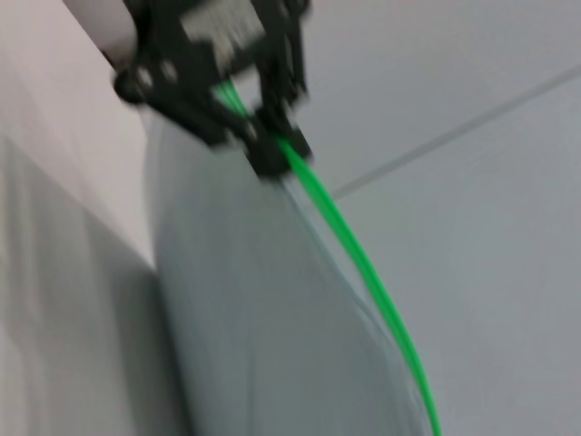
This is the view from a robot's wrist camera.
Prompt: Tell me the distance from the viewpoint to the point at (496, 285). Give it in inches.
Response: 20.4 in

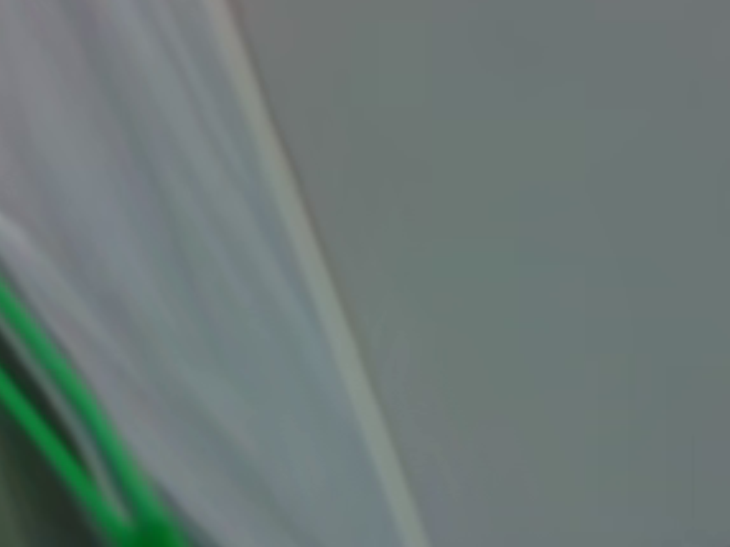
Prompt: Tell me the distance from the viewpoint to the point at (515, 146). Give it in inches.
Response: 18.1 in

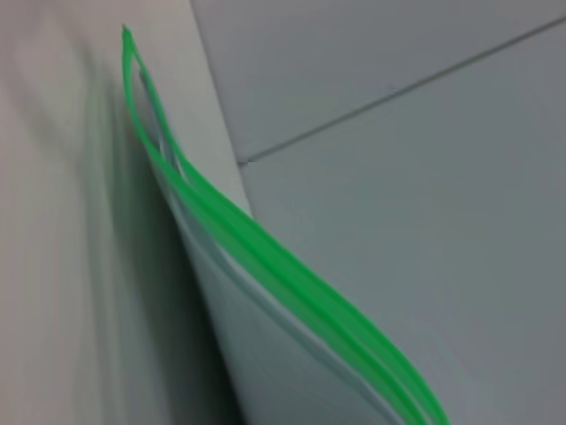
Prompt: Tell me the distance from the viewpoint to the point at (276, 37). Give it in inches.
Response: 26.0 in

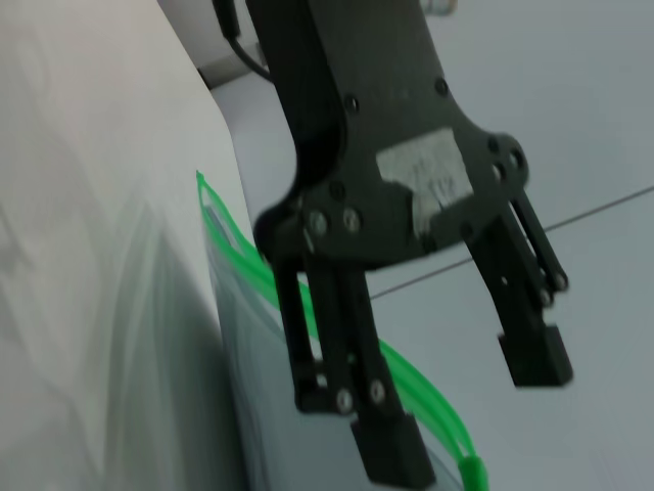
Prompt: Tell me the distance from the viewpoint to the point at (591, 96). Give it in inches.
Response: 24.6 in

